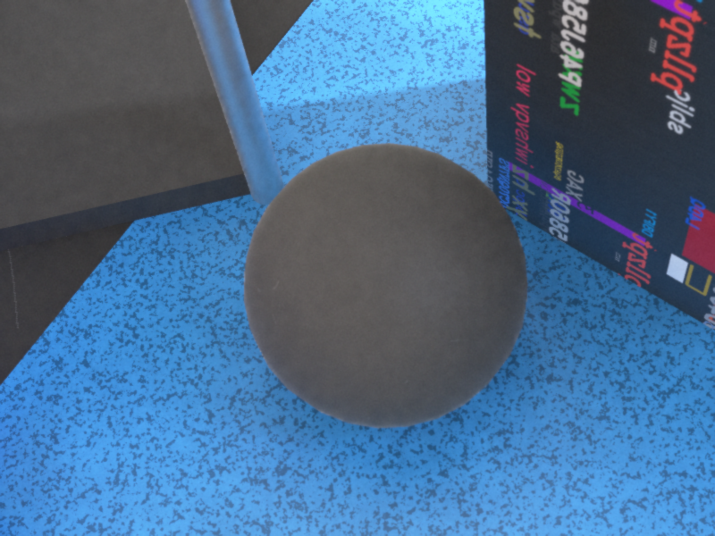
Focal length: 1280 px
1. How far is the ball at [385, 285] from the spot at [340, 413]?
Around 1.4 inches.
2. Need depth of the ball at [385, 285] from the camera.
Around 10.6 inches.
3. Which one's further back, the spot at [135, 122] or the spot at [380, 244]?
The spot at [135, 122].
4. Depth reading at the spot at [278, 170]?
Around 13.7 inches.
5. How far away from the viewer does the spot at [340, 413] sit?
Around 11.3 inches.
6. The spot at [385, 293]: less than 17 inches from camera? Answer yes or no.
Yes.
